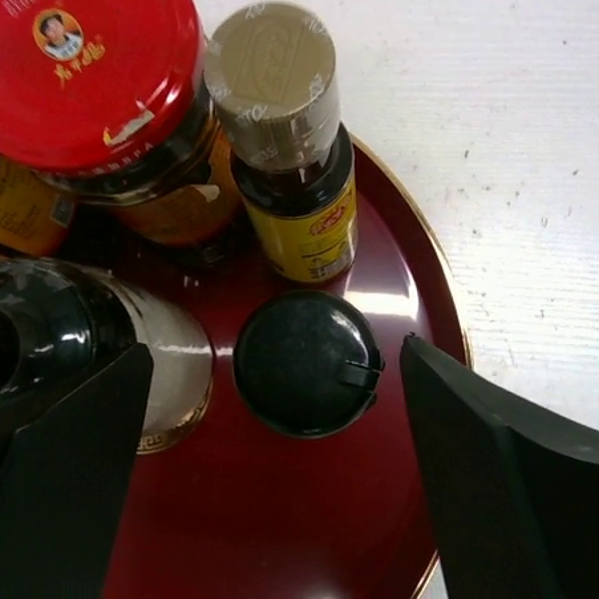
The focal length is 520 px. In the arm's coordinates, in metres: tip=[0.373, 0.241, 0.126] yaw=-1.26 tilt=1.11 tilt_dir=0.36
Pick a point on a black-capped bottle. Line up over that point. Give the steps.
Black-capped bottle: at (16, 326)
Going straight down, the gripper lands at: (274, 352)
Gap right in the picture: about -0.064 m
Gap up in the picture: about 0.006 m
Picture right, in the arm's axes = (cos(yaw), sin(yaw)) = (cos(-1.26), sin(-1.26)) = (0.306, -0.952)
Picture up, in the arm's axes = (-sin(yaw), cos(yaw)) = (0.952, 0.306)
Move = gap right * picture right + gap up * picture up = -0.064 * (0.306, -0.952) + 0.006 * (0.952, 0.306) = (-0.014, 0.063) m
Target = tip + move = (0.373, 0.241) + (-0.014, 0.063) = (0.359, 0.304) m
Length of the move = sqrt((-0.014)^2 + 0.063^2) = 0.065 m
Lined up already (within 0.02 m)? 0.065 >= 0.02, so no
